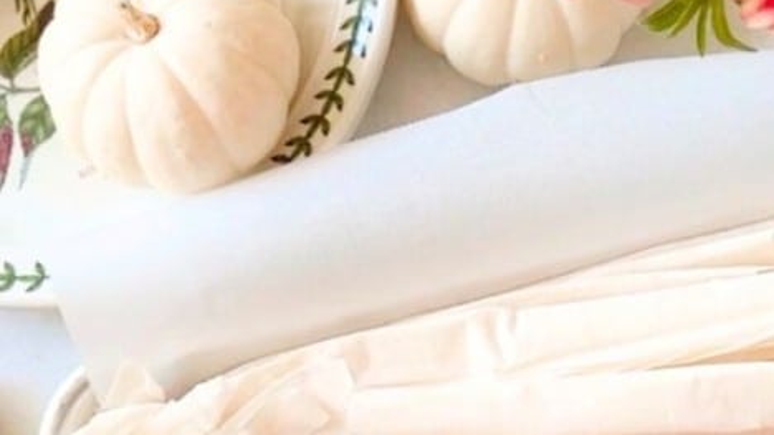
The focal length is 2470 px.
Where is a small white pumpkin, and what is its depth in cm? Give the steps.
Pixel: (171, 66)
Endpoints: (40, 57), (296, 76)
Apparent size = sqrt((296 - 40)^2 + (76 - 57)^2) = 257 px
Physical size: about 7.8 cm
Distance = focal length * physical size / apparent size = 2470 * 7.8 / 257 = 75.0 cm
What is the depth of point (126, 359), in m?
0.75
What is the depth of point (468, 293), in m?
0.77
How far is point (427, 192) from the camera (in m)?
0.75
